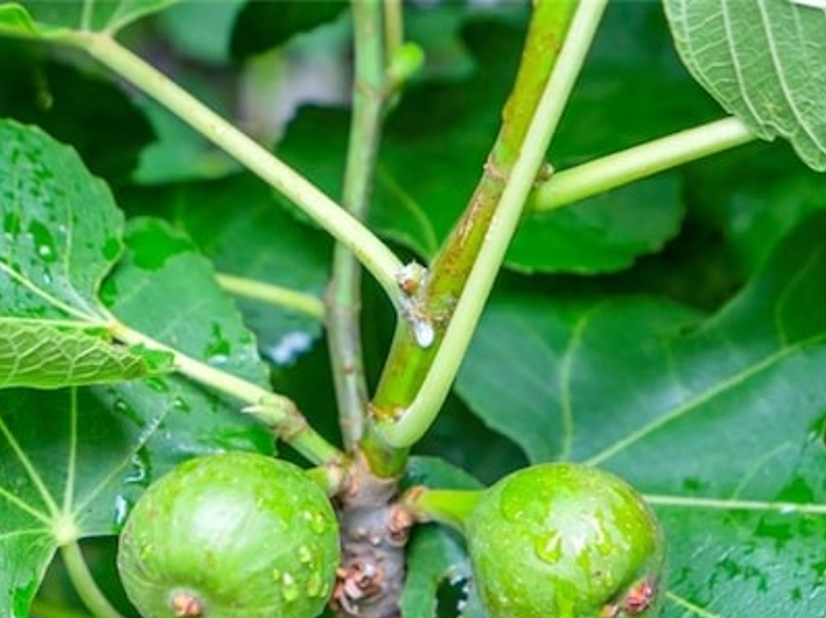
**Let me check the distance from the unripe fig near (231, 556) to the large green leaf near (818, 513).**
140 mm

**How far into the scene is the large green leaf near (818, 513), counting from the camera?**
525 mm

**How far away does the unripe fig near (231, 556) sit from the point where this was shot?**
450 mm

